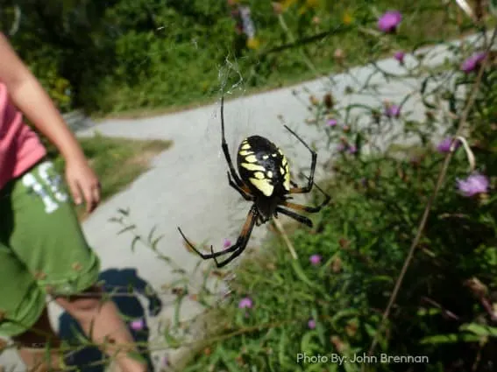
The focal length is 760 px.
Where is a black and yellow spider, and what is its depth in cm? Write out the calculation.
Position in the image: (262, 187)
Endpoints: (222, 266), (285, 126)
Apparent size = sqrt((285 - 222)**2 + (266 - 126)**2) = 154 px
Physical size ~ 5.2 cm
Distance = focal length * physical size / apparent size = 760 * 5.2 / 154 = 25.7 cm
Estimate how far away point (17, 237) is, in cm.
37.3
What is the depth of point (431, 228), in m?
0.356
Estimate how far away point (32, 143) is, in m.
0.372
